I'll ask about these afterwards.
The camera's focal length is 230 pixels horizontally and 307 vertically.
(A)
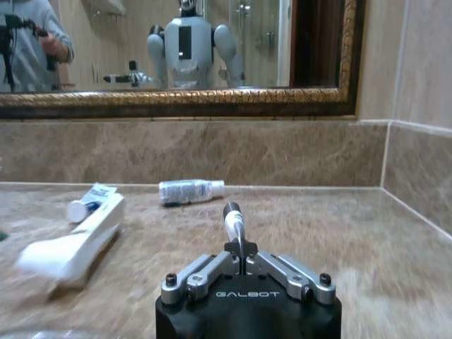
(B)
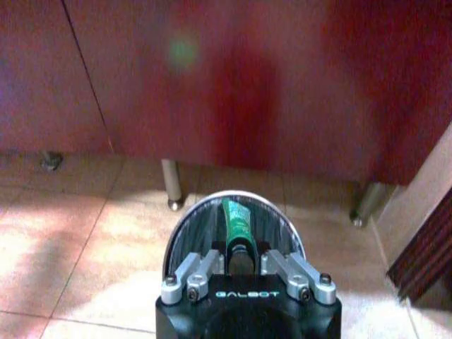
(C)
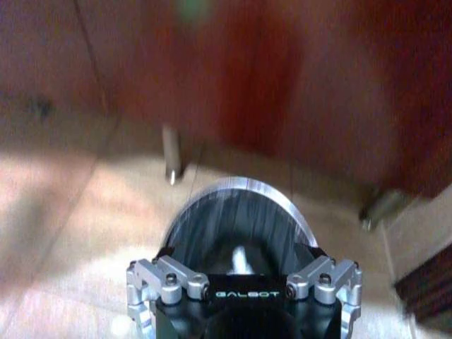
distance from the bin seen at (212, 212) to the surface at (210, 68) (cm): 18.1
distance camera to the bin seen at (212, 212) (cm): 39.8
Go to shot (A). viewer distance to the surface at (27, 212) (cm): 47.6
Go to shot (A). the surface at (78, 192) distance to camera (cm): 56.2
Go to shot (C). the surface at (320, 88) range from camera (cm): 37.6
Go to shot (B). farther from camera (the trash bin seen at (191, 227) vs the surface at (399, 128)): surface at (399, 128)
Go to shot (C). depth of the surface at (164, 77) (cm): 39.6
